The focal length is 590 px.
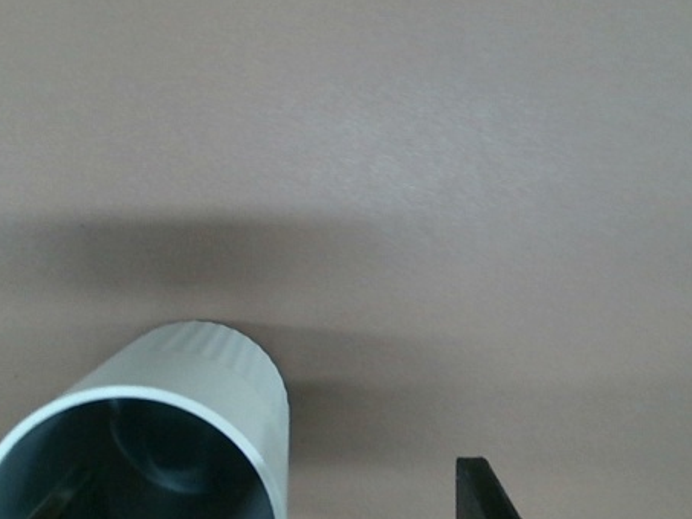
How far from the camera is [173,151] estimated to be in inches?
8.67

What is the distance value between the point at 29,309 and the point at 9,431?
0.05 metres

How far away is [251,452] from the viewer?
141mm

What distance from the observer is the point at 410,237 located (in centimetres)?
22.9

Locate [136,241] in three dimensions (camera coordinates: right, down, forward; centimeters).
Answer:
(-8.0, -0.7, 22.4)

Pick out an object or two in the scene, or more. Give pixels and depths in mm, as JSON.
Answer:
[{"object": "cup", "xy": [158, 483], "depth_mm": 224}]

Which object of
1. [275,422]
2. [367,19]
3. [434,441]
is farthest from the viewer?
[434,441]

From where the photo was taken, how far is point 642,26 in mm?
223

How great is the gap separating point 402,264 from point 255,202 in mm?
61

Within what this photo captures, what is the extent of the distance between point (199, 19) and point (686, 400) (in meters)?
0.24

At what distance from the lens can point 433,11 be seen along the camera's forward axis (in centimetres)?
21.9

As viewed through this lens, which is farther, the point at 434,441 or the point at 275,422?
the point at 434,441

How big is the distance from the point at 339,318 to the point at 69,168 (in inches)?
4.64

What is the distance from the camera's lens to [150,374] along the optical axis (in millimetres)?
159

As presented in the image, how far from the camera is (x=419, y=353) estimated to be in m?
0.23

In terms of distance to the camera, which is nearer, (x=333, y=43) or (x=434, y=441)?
(x=333, y=43)

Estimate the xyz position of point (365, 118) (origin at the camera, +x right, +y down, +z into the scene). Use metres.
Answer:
(0.007, -0.053, 0.222)

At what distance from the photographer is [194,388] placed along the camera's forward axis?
6.11 inches
